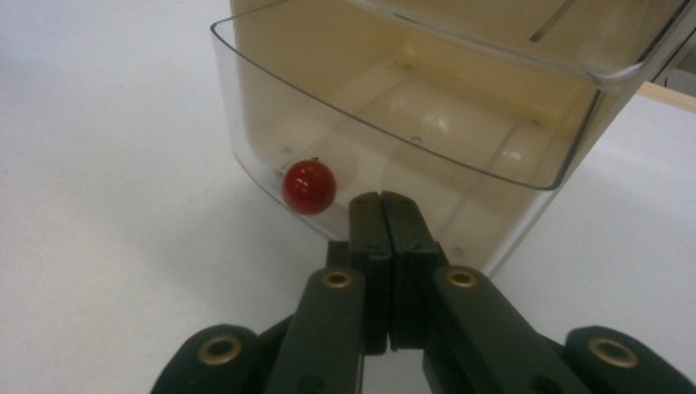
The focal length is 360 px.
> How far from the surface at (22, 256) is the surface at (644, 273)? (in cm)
28.3 centimeters
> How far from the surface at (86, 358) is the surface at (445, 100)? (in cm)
22.1 centimeters
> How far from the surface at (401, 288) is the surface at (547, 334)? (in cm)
11.1 centimeters
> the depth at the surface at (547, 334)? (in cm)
14.8 centimeters
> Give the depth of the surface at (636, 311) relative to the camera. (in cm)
16.0 centimeters
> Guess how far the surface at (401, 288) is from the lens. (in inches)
2.9 inches
